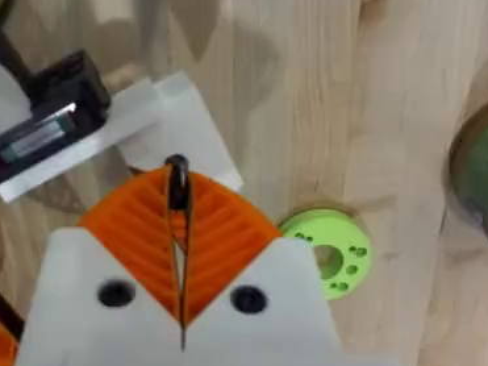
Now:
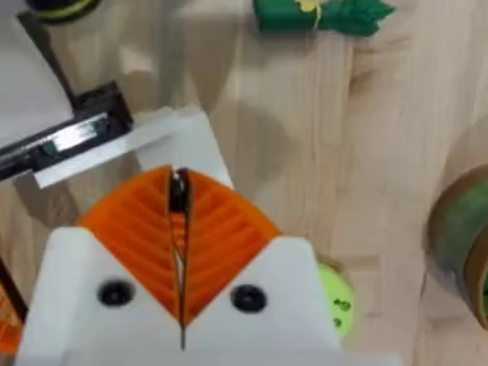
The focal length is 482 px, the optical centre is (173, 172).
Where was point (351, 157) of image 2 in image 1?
[363, 94]
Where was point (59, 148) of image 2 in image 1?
[20, 154]
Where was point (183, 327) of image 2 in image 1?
on the gripper
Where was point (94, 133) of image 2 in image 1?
[60, 132]
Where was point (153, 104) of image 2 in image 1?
[135, 58]
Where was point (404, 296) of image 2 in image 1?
[422, 235]
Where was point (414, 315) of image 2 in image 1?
[434, 252]
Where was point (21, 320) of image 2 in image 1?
[13, 331]
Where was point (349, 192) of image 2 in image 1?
[361, 133]
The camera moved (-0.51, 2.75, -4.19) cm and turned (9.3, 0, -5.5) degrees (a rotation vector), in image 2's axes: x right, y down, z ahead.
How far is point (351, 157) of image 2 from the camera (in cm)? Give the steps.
In image 1: (363, 94)
Lens distortion: small
Corrected for the turn = (363, 94) rotated by (-9.3, 0, 5.5) degrees = (364, 191)
Shift in y = 191 - 157 = 34 px
Pixels from centre = 191 - 172 = 19 px
Depth = (focal length · move down - pixels from centre · move ahead) / shift = (482 · 2.75 - 19 · (-4.19)) / 34 = (1325.5 - (-79.61)) / 34 = 1405.11 / 34 = 41.3 cm
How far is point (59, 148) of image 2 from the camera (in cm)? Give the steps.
In image 1: (20, 154)
Lens distortion: small
Corrected for the turn = (20, 154) rotated by (-9.3, 0, 5.5) degrees = (18, 218)
Shift in y = 218 - 148 = 70 px
Pixels from centre = 218 - 172 = 46 px
Depth = (focal length · move down - pixels from centre · move ahead) / shift = (482 · 2.75 - 46 · (-4.19)) / 70 = (1325.5 - (-192.74)) / 70 = 1518.24 / 70 = 21.7 cm
